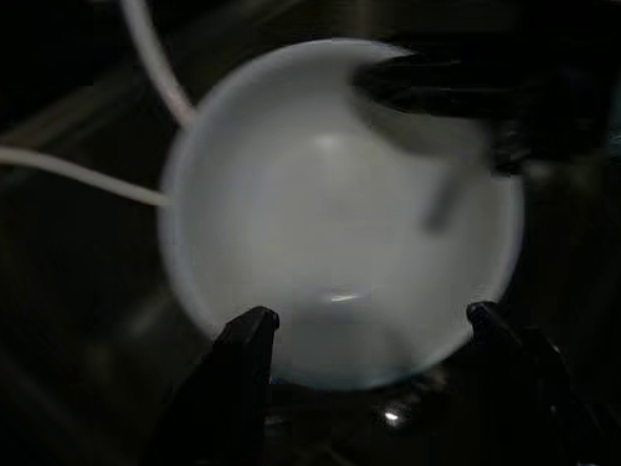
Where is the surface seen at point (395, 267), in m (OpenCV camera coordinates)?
(0.037, 0.015, 0.214)

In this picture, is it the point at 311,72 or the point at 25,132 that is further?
the point at 25,132

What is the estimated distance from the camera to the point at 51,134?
14.10 inches

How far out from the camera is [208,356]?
8.8 cm

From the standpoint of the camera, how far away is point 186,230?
6.97 inches

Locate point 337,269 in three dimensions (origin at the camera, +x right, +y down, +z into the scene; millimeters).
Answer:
(12, 15, 213)

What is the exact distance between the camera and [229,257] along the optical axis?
7.58 inches

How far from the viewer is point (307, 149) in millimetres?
210

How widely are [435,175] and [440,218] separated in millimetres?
18

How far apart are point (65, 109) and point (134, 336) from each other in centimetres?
18.5

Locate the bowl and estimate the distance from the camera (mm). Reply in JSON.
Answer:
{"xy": [332, 213], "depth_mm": 216}

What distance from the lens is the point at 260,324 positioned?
3.88 inches

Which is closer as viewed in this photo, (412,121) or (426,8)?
(412,121)

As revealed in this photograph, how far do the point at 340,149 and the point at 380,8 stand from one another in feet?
1.164

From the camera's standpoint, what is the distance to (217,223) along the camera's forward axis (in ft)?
0.632

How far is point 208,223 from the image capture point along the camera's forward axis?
188 millimetres

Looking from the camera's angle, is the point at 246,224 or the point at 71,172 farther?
the point at 71,172

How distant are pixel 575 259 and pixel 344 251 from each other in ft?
0.998
